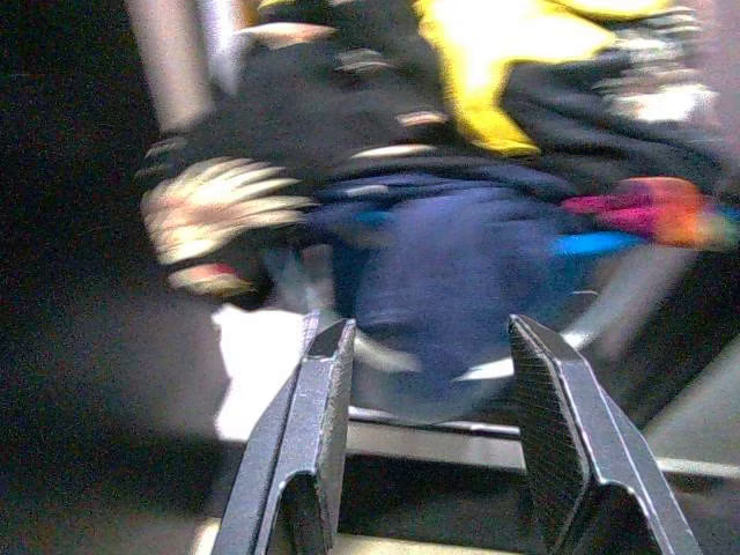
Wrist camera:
Checking: how far is the blue garment at [439, 279] from my camera right now (inches)? Reply in plain English.

Maybe 10.9 inches.

Find the real distance, not the image one, between the blue garment at [439, 279] and the point at [289, 191]. [inches] Reply in plain English.

roughly 4.3 inches

Find the depth of the point at [370, 56]. [inches] Reply in plain English.

It's about 12.8 inches away.

is the point at [512, 263] closer than 7 inches to the camera

No

If I'm looking through this camera, how far away is the point at [289, 191] (inches)? Reply in plain English.

The depth is 11.7 inches.

Am I right that the point at [646, 384] is closer to the camera than the point at [531, 423], or not?

No

how far away is the point at [445, 310] from the camera in this shot
[inches] Reply in plain English.

It's 11.0 inches away.

Checking: how far is the point at [274, 467] from my camera right now (inches)? Reply in plain English.

Somewhere near 2.7 inches.

